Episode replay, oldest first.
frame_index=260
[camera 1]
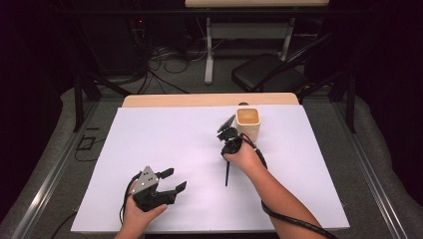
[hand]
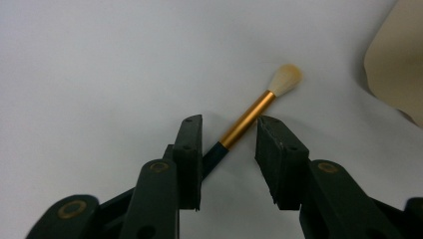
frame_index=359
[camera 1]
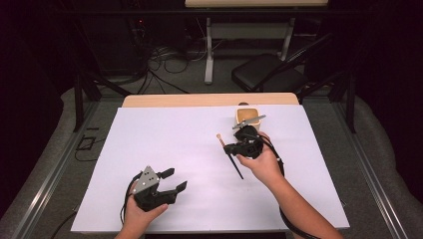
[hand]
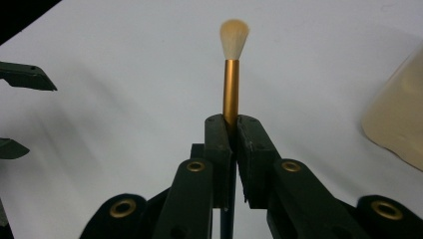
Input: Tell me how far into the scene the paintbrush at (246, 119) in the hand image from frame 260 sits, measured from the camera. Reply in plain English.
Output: Approximately 10.7 cm.
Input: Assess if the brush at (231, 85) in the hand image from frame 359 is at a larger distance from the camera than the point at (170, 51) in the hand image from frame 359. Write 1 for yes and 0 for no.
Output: 0
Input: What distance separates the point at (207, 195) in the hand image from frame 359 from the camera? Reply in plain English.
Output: Depth: 5.7 cm.
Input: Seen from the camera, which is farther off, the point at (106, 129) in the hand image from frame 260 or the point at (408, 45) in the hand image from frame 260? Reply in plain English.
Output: The farther one is the point at (106, 129) in the hand image from frame 260.
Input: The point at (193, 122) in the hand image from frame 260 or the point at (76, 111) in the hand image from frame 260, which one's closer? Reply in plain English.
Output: The point at (193, 122) in the hand image from frame 260, I think.
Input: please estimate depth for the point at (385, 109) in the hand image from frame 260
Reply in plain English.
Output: Close to 10.9 cm.
